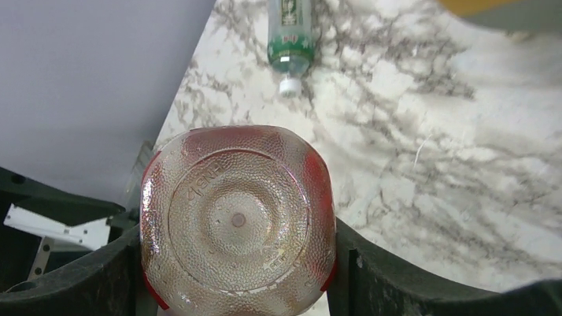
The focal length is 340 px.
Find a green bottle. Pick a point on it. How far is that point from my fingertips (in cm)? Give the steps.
Where the fingertips would meet: at (243, 218), depth ≈ 14.9 cm
Green bottle: at (290, 6), depth ≈ 46.3 cm
Ahead = object depth - fingertip depth = 46.3 - 14.9 = 31.4 cm
Right of the fingertips ≈ 4.9 cm
Down from the fingertips ≈ -24.9 cm
Total distance = sqrt(ahead^2 + right^2 + down^2) = sqrt(31.4^2 + 4.9^2 + (-24.9)^2) = 40.4 cm
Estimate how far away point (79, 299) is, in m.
0.070
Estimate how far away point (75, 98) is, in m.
0.693
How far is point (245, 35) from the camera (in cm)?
61.3
